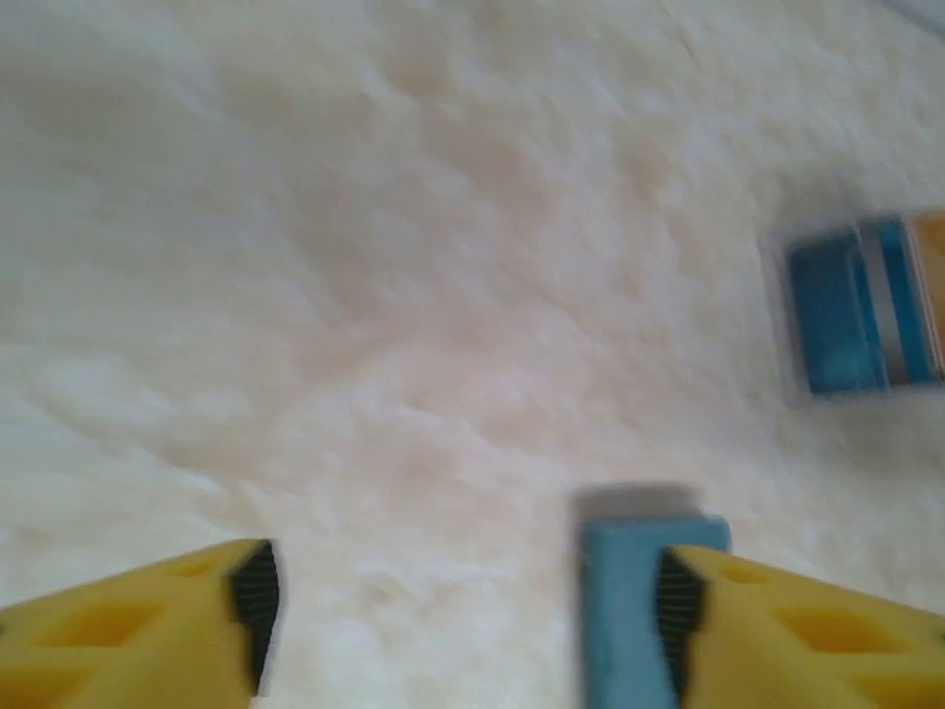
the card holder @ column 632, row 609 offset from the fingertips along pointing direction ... 4 inches
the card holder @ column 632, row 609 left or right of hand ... Right
